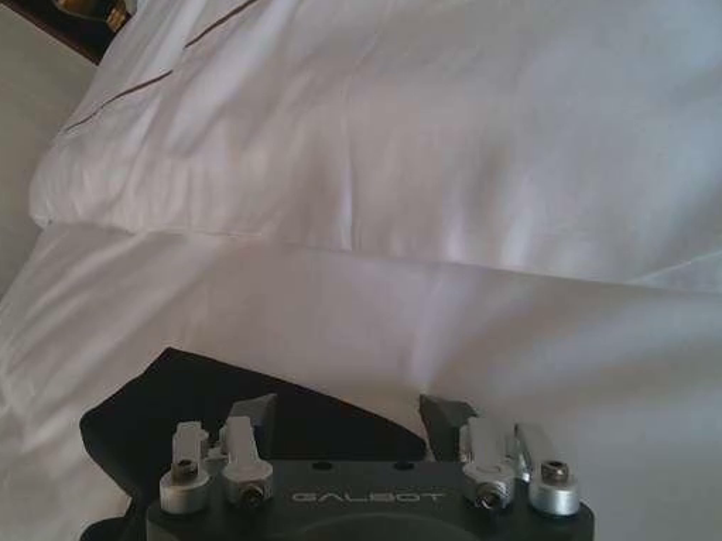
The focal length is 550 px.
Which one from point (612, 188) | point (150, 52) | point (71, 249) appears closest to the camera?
point (612, 188)

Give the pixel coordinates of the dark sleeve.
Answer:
[144,415]

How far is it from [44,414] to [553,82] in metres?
0.578

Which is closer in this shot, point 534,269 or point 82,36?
point 534,269

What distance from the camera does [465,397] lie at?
0.190m

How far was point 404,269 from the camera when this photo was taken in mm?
233

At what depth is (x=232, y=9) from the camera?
16.90 inches

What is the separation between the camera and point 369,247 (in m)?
0.249

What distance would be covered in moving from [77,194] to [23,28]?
107.16 inches

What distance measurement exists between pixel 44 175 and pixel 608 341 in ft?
3.800

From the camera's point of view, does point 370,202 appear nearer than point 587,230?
No

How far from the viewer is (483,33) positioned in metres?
0.203

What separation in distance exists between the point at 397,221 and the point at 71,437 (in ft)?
1.320

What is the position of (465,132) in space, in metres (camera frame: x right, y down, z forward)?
(0.037, -0.049, 0.201)

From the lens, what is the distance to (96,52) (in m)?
2.964

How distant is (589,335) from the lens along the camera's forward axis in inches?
6.57

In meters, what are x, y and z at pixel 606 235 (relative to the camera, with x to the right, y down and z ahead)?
(0.072, -0.010, 0.167)

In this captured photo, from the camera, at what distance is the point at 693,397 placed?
143mm
